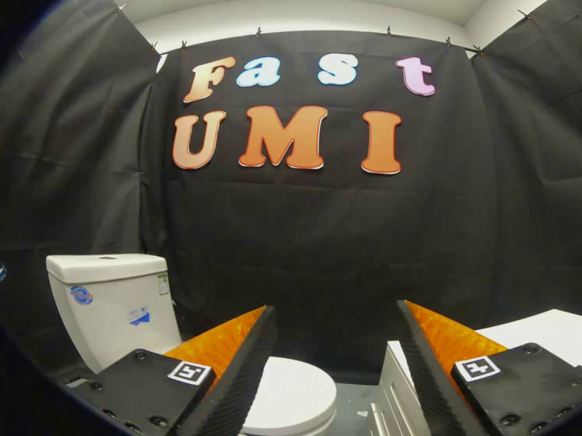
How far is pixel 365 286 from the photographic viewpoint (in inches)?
42.50

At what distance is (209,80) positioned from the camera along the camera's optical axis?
1316 mm

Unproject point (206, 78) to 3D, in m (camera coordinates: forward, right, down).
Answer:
(1.320, -0.602, -1.006)

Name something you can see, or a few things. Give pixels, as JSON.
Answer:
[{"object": "closed toilet lid", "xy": [296, 397]}]

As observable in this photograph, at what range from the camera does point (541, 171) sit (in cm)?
67.3

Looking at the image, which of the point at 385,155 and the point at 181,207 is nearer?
the point at 385,155

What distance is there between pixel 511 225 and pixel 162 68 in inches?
98.95

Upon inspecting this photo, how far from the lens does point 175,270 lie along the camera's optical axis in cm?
140.7

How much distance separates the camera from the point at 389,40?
3.396ft

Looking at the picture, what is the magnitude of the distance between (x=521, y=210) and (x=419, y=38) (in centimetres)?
130.7

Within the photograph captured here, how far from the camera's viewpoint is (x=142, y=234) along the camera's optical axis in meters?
1.364

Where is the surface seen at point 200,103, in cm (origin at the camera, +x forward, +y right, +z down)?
(132.5, -59.4, -77.7)

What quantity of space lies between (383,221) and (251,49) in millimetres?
1458

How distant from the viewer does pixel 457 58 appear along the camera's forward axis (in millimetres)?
923

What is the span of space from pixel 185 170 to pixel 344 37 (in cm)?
131.7

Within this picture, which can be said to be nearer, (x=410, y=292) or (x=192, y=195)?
(x=410, y=292)

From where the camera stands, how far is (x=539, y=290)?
66.5 cm
